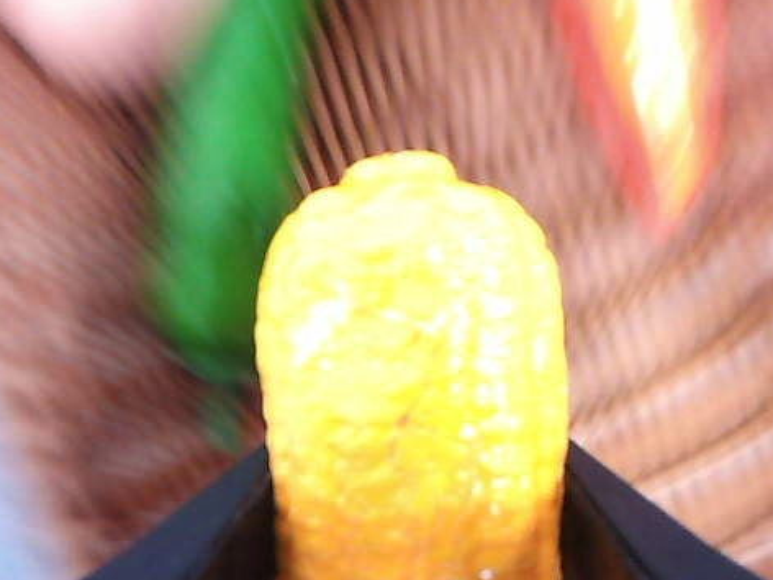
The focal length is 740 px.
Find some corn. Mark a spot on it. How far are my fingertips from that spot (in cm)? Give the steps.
Where the fingertips would meet: pixel (424, 458), depth ≈ 12.3 cm
Corn: pixel (416, 410), depth ≈ 9.3 cm
Ahead = object depth - fingertip depth = 9.3 - 12.3 = -3.0 cm
Right of the fingertips ≈ -0.1 cm
Down from the fingertips ≈ -1.3 cm
Total distance = √(ahead² + right² + down²) = √((-3.0)² + (-0.1)² + (-1.3)²) = 3.3 cm
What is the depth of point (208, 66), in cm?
16.3
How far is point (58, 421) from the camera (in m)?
0.15
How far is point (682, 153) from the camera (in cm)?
16.9
